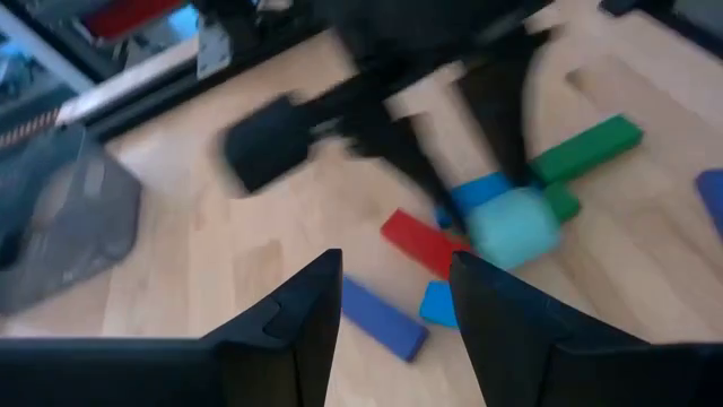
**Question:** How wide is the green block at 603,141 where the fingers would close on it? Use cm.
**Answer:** I'd estimate 2.4 cm.

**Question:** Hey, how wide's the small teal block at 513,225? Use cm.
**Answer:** About 3.8 cm, judging by the image.

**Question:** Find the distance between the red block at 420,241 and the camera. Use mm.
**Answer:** It's 262 mm away.

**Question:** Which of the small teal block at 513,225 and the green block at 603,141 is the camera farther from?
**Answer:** My answer is the green block.

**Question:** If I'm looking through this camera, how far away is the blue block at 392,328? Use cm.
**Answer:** Maybe 23.6 cm.

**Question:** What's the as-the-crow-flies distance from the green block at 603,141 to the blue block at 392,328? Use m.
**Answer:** I'd say 0.194 m.

